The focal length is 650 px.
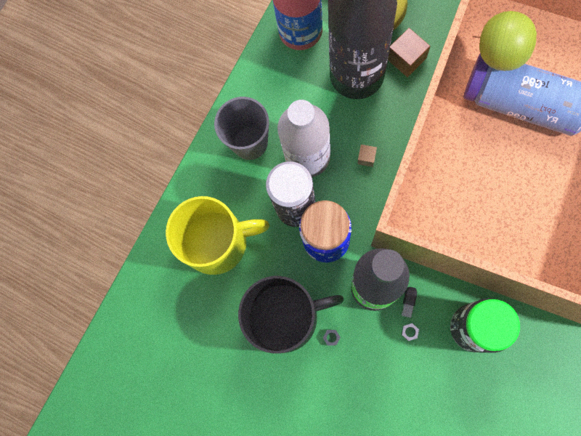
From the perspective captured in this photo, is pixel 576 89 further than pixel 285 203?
Yes

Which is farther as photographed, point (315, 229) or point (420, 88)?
point (420, 88)

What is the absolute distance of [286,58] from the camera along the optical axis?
90.7 centimetres

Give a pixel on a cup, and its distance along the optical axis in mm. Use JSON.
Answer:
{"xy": [243, 126], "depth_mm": 882}

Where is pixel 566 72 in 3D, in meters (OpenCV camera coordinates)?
(0.371, -0.196, 0.872)

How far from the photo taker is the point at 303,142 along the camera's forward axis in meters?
0.747

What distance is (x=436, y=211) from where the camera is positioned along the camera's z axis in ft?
2.780

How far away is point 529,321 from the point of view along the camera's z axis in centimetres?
81.5

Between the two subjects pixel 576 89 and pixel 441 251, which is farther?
pixel 576 89

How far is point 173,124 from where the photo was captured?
1899mm

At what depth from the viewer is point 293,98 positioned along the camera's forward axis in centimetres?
89.5

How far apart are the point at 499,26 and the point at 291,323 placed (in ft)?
1.439

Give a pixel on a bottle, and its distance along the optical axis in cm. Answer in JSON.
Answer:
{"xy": [305, 136], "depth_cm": 74.0}

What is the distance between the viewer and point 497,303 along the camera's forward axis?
715 millimetres

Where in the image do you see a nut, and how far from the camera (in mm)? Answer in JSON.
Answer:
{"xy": [334, 332], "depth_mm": 819}

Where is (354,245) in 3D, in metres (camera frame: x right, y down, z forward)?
(0.083, 0.037, 0.849)

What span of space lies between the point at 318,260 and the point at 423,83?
0.930 feet

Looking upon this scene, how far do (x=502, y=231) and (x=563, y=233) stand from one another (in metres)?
0.076

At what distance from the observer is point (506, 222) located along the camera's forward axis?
0.838 metres

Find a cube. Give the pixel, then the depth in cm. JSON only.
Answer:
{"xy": [367, 155], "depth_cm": 85.0}

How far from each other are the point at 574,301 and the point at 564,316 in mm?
114
